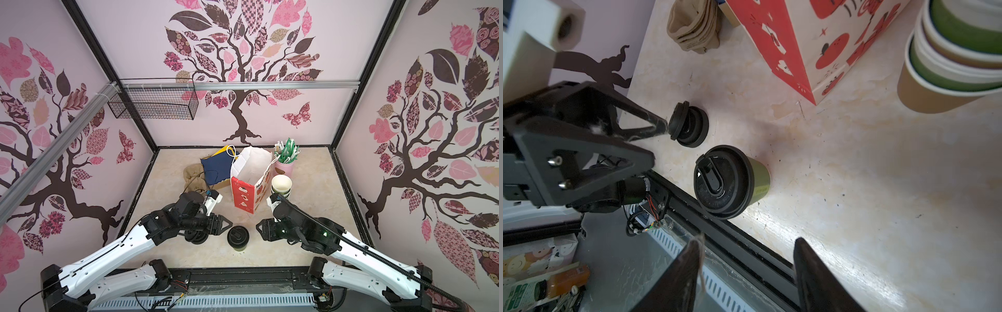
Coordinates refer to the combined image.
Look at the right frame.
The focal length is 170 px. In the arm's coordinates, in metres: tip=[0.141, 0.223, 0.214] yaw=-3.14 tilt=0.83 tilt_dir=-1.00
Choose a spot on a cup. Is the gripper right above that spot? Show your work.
Cup: pixel (723, 181)
Going straight down, the gripper lands at: (811, 207)
Offset right in the image ≈ -0.077 m
Offset up in the image ≈ 0.037 m
Image right, in the arm's axes = (cos(yaw), sin(yaw)) = (cos(-3.14), sin(-3.14)) = (-1.000, -0.002)
Image up, in the arm's axes = (-sin(yaw), cos(yaw)) = (0.002, -1.000)
Move = offset right × image right + offset up × image up = -0.077 × (-1.000, -0.002) + 0.037 × (0.002, -1.000) = (0.077, -0.037) m
New position = tip + move = (0.141, 0.223) + (0.077, -0.037) = (0.218, 0.186) m
Distance to move = √(0.077² + (-0.037)²) = 0.085 m
Lined up (within 0.02 m)? 0.085 ≥ 0.02, so no
